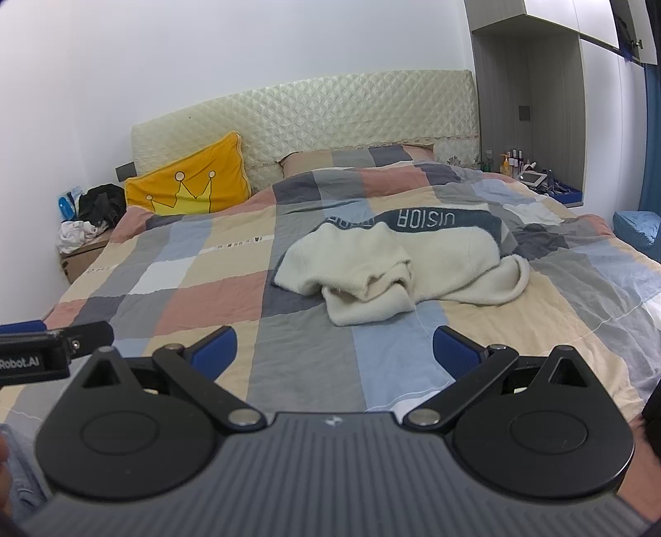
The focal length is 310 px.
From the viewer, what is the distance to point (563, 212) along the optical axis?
761 millimetres

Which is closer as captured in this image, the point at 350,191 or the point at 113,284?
the point at 113,284

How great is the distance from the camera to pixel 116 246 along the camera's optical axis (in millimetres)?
966

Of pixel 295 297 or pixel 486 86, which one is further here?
pixel 486 86

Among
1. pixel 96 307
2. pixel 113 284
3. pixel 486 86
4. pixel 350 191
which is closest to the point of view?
pixel 96 307

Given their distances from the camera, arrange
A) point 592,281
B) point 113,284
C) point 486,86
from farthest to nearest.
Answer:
point 486,86, point 113,284, point 592,281

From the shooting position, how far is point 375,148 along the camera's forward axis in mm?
1327

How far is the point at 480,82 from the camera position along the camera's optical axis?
1.30 meters

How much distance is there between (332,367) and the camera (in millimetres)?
407

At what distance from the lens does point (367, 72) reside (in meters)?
1.26

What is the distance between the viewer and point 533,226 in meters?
0.69

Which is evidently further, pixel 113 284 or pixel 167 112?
pixel 167 112

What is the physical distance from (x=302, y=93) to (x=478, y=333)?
128.3cm

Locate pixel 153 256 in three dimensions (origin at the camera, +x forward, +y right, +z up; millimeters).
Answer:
(855, -582, 4)

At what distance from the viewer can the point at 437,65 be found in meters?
1.30

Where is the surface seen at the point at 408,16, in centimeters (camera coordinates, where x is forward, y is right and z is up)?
(118.5, 37.0, 123.8)

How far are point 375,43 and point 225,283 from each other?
1351 mm

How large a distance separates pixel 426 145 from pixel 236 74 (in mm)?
1018

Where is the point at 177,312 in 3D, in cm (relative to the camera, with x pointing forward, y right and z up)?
(56.6, -32.8, -11.2)

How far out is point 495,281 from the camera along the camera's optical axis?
0.48 m

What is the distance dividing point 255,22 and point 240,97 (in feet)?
1.47

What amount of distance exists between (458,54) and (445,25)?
180mm

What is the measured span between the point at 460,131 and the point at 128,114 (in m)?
1.82
